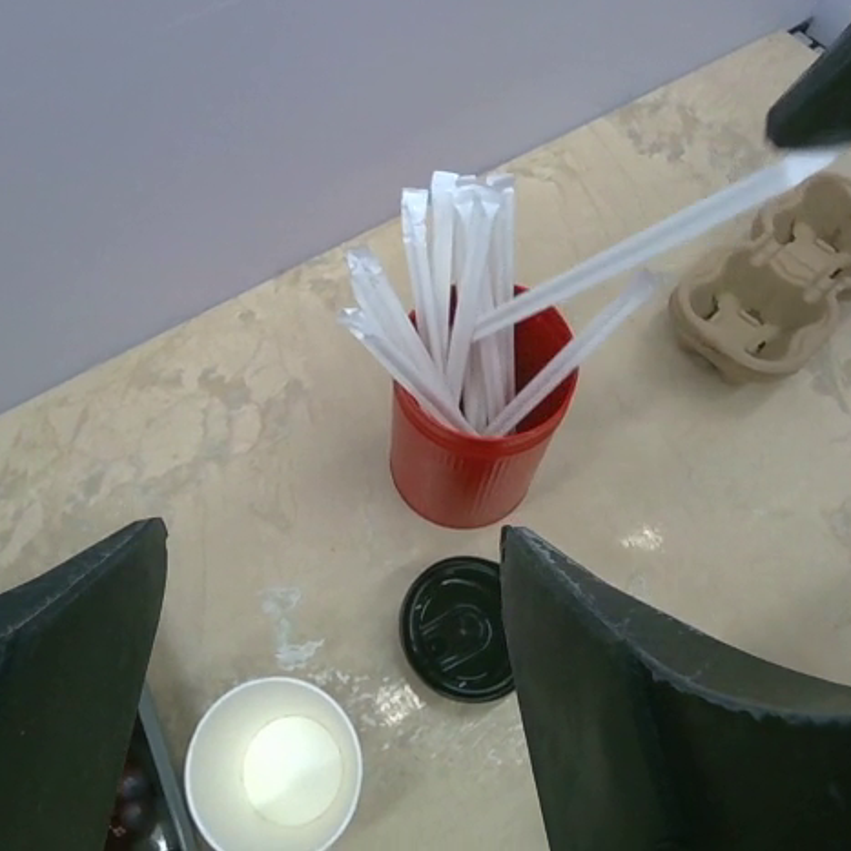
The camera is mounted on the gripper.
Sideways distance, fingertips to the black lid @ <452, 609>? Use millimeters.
Roughly 63 mm right.
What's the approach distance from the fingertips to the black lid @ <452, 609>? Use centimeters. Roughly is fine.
13 cm in the pointing direction.
